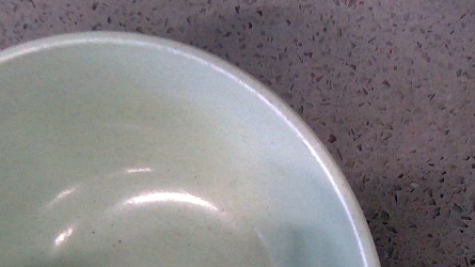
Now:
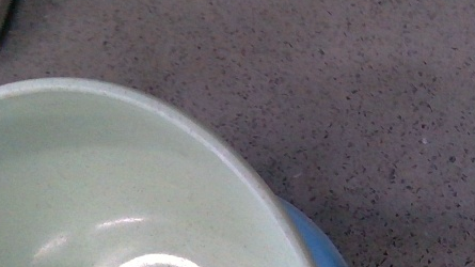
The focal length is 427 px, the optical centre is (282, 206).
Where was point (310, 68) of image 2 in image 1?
out of view
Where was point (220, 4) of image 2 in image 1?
out of view
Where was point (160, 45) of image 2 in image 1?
out of view
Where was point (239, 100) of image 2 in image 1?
out of view
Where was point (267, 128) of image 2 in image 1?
out of view
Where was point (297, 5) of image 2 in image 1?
out of view
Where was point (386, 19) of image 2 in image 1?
out of view
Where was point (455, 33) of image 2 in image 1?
out of view
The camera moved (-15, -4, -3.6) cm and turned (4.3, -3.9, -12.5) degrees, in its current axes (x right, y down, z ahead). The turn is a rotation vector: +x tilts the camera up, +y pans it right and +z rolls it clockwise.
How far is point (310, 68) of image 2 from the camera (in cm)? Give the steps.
Same point in image 1: out of view, so can't triangulate
Depth by eye ≈ 23.4 cm
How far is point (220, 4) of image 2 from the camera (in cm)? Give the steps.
Same point in image 1: out of view, so can't triangulate
Depth by eye ≈ 25.5 cm
